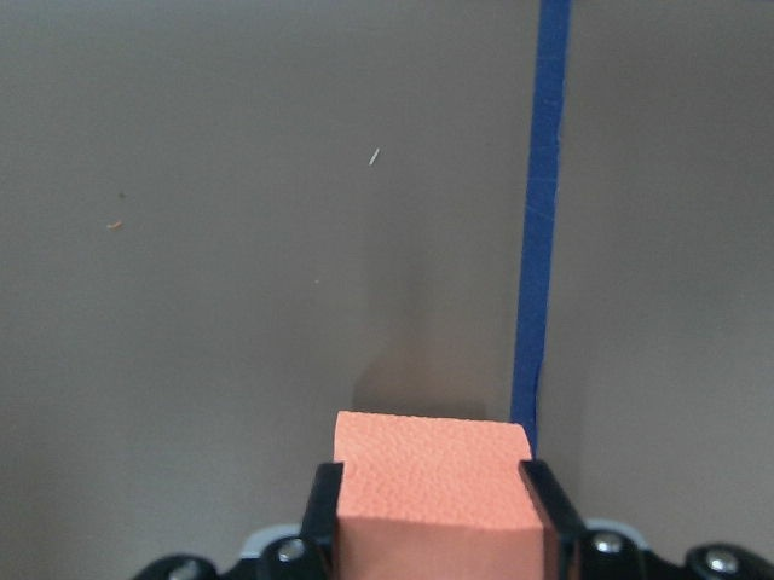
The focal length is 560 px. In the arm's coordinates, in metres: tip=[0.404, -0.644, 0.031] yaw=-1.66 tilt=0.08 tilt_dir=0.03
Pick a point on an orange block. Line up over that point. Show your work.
Orange block: pixel (437, 506)
Spot straight below the gripper: (430, 492)
Offset right in the picture ~ 0.000 m
Offset up in the picture ~ 0.008 m, after correcting for the viewing angle (in raw pixels, the point is below the landing spot)
Picture right, in the arm's axes = (cos(yaw), sin(yaw)) = (cos(-1.66), sin(-1.66)) = (-0.089, -0.996)
Picture up, in the arm's axes = (-sin(yaw), cos(yaw)) = (0.996, -0.089)
Move = offset right * picture right + offset up * picture up = 0.000 * (-0.089, -0.996) + 0.008 * (0.996, -0.089) = (0.008, -0.001) m
New position = tip + move = (0.404, -0.644) + (0.008, -0.001) = (0.412, -0.645) m
Distance to move = sqrt(0.008**2 + (-0.001)**2) = 0.008 m
Lined up before the move (within 0.02 m)? 0.008 < 0.02, so yes
